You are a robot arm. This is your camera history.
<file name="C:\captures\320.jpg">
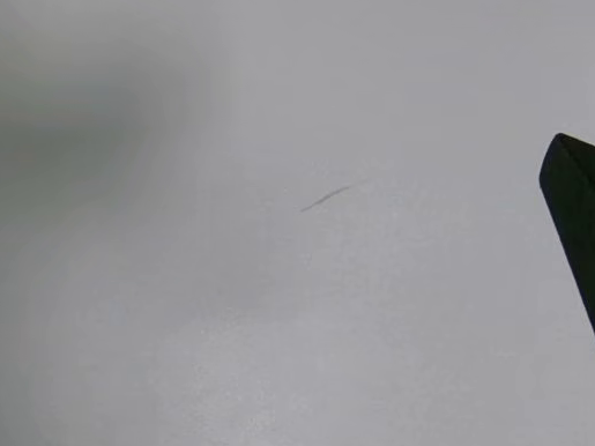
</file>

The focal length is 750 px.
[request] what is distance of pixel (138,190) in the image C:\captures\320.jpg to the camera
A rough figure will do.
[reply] 274 millimetres
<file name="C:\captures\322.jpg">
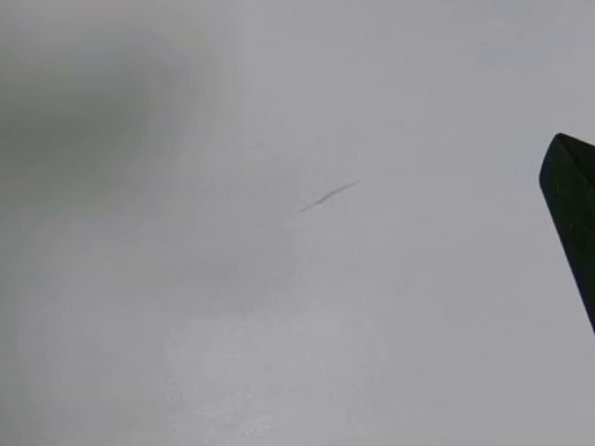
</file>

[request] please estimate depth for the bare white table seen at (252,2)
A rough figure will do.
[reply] 275 millimetres
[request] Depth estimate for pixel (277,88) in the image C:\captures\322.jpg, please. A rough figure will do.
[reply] 279 millimetres
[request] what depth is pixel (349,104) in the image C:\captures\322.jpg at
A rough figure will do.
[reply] 288 millimetres
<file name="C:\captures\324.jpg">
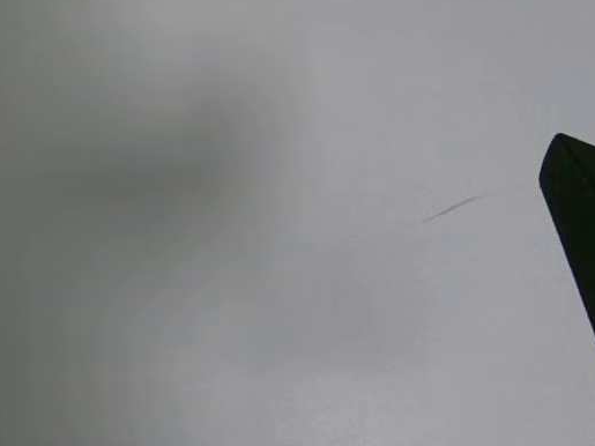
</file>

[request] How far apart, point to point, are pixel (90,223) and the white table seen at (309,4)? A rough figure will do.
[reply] 113 millimetres
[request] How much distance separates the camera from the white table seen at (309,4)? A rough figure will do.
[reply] 277 millimetres
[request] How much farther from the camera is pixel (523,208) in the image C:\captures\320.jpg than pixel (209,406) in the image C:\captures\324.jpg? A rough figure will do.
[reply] 53 millimetres
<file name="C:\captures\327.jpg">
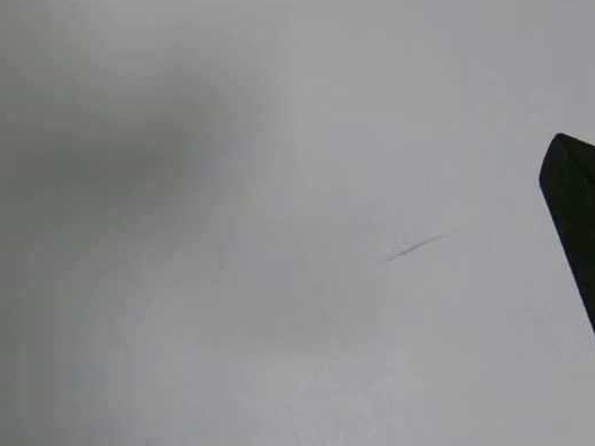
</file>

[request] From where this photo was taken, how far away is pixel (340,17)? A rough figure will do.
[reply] 277 millimetres
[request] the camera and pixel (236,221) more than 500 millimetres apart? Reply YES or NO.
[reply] NO
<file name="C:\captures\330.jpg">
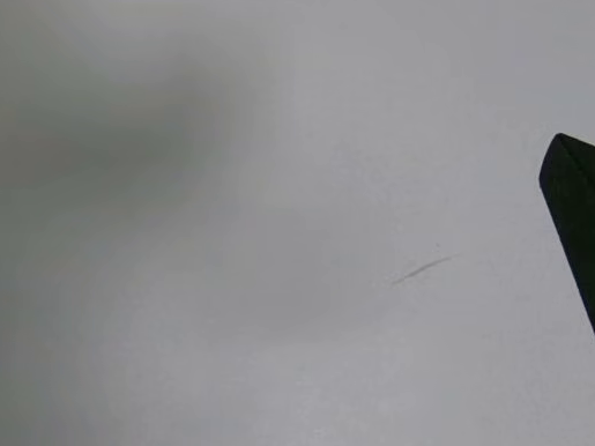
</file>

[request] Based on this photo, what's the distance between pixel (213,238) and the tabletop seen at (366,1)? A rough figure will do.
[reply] 103 millimetres
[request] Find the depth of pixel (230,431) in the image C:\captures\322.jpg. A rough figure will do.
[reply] 279 millimetres
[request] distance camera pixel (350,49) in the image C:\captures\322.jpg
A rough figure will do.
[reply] 287 millimetres
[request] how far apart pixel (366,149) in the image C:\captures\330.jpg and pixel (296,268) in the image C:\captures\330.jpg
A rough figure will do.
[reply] 50 millimetres
